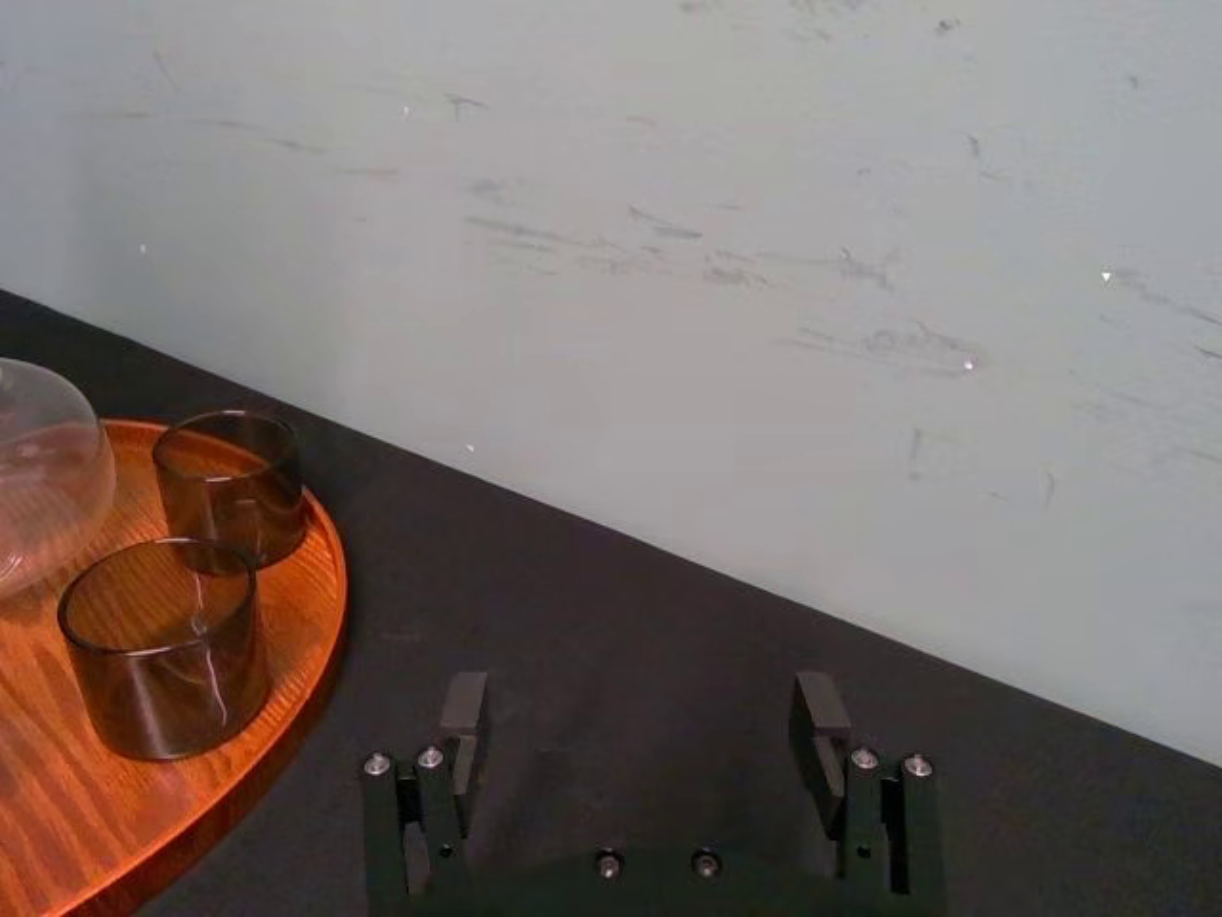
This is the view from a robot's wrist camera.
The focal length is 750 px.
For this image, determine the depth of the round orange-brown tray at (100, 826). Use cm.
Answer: 26.1 centimetres.
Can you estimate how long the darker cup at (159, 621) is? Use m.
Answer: 0.088 metres.
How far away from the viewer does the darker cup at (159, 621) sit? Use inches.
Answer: 12.7 inches.
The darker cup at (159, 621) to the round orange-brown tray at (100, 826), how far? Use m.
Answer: 0.087 metres.
